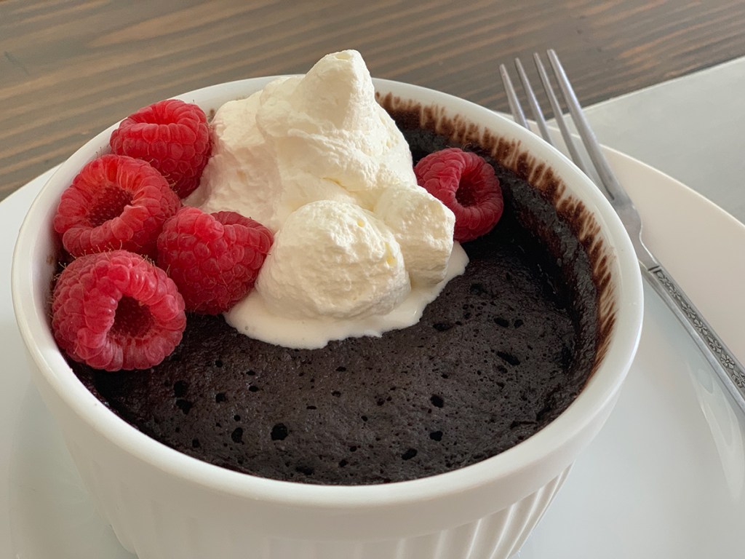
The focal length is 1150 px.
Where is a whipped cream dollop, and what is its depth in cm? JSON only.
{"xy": [329, 209], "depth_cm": 18.3}
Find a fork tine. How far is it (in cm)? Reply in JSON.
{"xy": [586, 130], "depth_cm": 25.6}
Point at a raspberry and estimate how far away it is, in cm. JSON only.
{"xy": [116, 311], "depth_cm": 18.0}
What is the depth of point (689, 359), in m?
0.23
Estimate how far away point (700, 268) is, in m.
0.23
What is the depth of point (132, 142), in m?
0.20
